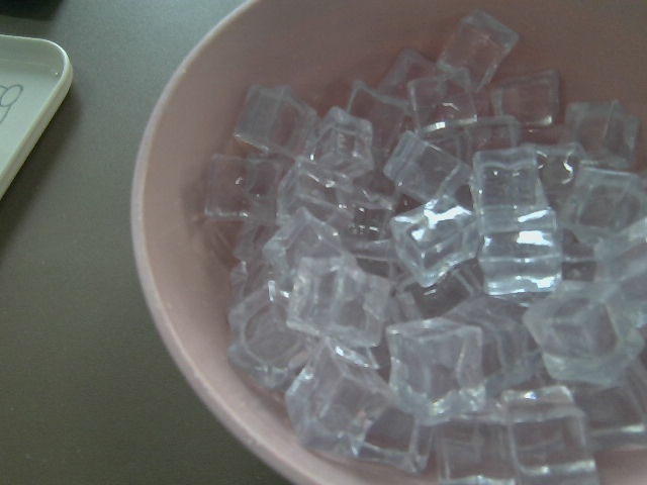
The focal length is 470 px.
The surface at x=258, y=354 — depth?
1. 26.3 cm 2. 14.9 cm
2.
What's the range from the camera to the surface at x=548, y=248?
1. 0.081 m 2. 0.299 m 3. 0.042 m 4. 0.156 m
4.
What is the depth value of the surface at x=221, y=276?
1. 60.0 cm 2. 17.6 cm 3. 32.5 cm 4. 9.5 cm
2.
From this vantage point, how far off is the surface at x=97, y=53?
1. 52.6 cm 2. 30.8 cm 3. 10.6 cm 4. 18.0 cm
2.
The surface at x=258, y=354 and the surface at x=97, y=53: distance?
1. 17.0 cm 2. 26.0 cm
2.
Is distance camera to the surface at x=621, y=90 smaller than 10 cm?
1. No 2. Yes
1.
